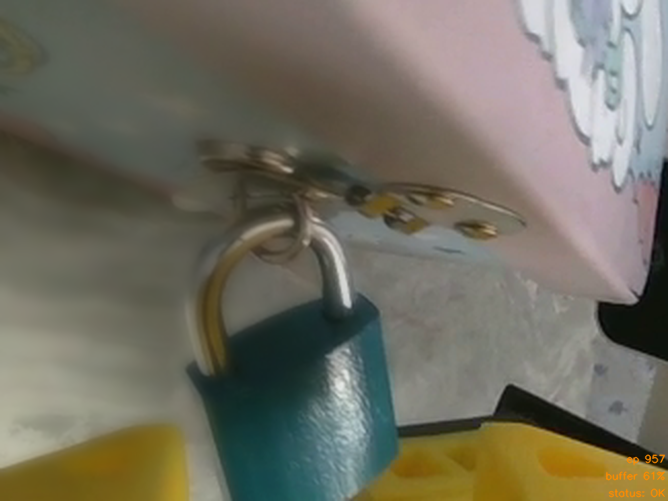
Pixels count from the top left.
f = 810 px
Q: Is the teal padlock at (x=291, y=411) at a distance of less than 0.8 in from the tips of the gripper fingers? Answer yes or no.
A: yes
